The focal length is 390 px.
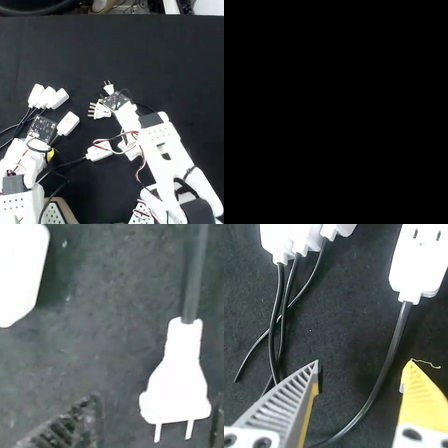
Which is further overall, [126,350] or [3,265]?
[126,350]

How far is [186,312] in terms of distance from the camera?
0.438 ft

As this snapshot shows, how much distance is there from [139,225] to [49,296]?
0.127ft

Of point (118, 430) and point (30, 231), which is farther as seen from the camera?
point (118, 430)

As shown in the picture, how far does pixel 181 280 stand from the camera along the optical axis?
133 millimetres

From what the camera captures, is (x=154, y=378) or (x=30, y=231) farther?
(x=154, y=378)

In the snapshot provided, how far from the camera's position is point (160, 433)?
0.156 m

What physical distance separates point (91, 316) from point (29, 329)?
0.075 feet

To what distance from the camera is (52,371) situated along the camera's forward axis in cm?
14.8

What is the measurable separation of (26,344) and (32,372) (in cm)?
1.1

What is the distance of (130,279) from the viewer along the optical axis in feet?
0.439

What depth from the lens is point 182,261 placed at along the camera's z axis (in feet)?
0.428

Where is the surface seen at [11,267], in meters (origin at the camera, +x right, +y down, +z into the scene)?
(-0.029, -0.020, 0.119)

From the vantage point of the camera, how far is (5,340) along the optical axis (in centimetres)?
14.5

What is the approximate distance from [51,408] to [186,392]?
0.053 meters

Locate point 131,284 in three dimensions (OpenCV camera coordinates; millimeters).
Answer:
(7, -17, 134)

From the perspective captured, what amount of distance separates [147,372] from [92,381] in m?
0.021

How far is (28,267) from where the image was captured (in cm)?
12.3

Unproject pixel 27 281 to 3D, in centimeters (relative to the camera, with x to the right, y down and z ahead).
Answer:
(-2.6, -1.7, 12.4)

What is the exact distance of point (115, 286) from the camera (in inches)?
5.32

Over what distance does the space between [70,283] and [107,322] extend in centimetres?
1.8
